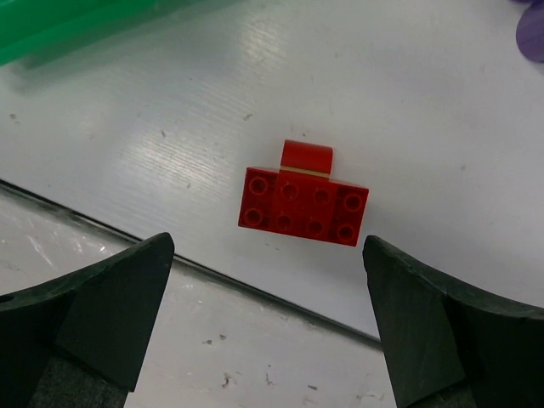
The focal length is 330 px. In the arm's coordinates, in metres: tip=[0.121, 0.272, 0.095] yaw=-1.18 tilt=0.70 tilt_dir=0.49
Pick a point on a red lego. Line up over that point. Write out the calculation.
Red lego: pixel (295, 201)
Going straight down, the gripper lands at: (272, 229)
Error right in the image ≈ 0.012 m
Error up in the image ≈ 0.016 m
Image right, in the arm's axes = (cos(yaw), sin(yaw)) = (cos(-1.18), sin(-1.18)) = (0.381, -0.925)
Image up, in the arm's axes = (-sin(yaw), cos(yaw)) = (0.925, 0.381)
Move = error right * image right + error up * image up = 0.012 * (0.381, -0.925) + 0.016 * (0.925, 0.381) = (0.019, -0.005) m
Target = tip + move = (0.121, 0.272) + (0.019, -0.005) = (0.140, 0.267) m
Distance to move = sqrt(0.019^2 + (-0.005)^2) = 0.01965 m
Lined up before the move (within 0.02 m)? 0.01965 < 0.02, so yes
